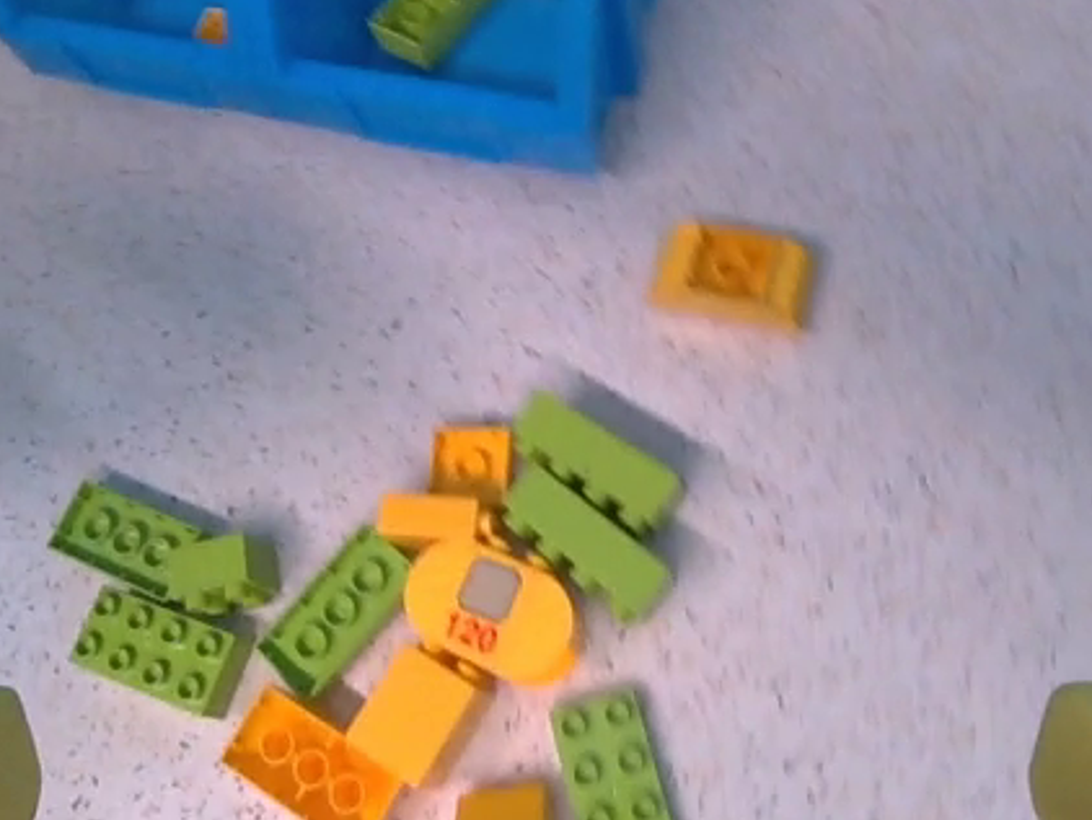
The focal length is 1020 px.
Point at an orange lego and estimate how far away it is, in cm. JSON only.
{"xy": [296, 756], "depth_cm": 36.0}
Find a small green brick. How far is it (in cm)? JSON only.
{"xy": [141, 645], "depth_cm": 38.8}
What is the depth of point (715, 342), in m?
0.411
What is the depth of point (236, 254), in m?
0.475
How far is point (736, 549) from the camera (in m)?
0.377
